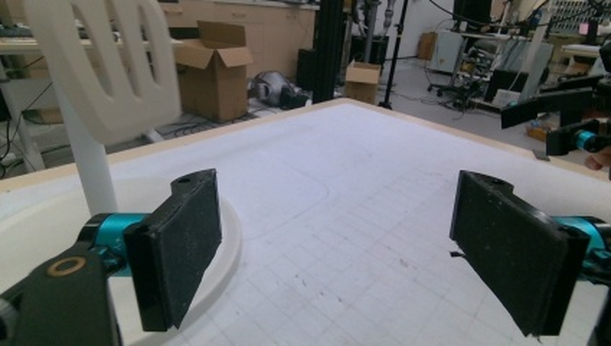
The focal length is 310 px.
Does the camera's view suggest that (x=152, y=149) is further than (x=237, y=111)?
No

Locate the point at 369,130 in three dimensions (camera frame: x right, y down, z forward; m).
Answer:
(0.115, -0.077, 0.565)

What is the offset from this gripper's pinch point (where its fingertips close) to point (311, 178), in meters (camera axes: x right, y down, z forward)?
(-0.002, -0.001, 0.283)

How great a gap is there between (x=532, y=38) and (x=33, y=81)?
4062 mm

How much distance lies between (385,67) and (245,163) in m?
3.623

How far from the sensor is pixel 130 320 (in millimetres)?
195

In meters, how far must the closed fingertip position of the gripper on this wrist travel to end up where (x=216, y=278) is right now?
0.156

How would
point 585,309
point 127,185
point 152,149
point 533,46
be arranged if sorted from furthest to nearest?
1. point 533,46
2. point 152,149
3. point 127,185
4. point 585,309

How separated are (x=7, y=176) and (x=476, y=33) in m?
4.064

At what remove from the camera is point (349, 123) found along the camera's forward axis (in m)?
0.594

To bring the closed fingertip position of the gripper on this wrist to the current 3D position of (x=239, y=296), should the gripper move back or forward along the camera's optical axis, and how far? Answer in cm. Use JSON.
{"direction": "forward", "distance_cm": 11.8}

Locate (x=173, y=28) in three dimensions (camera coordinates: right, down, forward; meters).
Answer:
(-0.988, -1.082, 2.324)

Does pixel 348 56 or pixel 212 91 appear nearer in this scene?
pixel 212 91

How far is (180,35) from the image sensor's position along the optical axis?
2.369 meters

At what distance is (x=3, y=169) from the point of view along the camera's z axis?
4.903 feet

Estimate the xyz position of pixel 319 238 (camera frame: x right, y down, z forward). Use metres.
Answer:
(0.013, 0.062, 0.295)

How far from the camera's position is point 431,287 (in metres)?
0.251

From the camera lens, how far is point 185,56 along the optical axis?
214.5cm

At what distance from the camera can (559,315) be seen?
0.215 ft

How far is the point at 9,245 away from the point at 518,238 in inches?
13.05

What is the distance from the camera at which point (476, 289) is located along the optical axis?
25.4 centimetres

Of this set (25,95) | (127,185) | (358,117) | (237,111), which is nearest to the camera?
(127,185)

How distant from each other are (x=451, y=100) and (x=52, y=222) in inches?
142.36

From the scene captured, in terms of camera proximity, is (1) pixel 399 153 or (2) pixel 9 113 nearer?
(1) pixel 399 153

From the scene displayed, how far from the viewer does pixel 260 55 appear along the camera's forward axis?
9.771 feet

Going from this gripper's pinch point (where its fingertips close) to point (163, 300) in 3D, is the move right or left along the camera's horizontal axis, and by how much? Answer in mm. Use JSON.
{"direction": "left", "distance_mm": 40}

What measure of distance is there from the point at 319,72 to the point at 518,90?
245.8 centimetres
